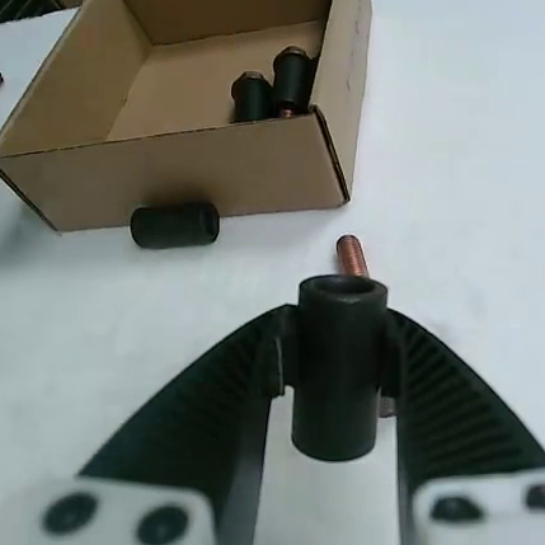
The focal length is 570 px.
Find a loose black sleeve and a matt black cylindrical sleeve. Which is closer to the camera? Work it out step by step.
Loose black sleeve: pixel (175, 225), depth ≈ 24.5 cm
Matt black cylindrical sleeve: pixel (337, 369), depth ≈ 12.4 cm
Depths: 12.4 < 24.5
Closer: matt black cylindrical sleeve
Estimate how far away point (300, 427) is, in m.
0.13
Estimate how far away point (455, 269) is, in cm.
21.8
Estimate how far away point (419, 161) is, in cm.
25.9
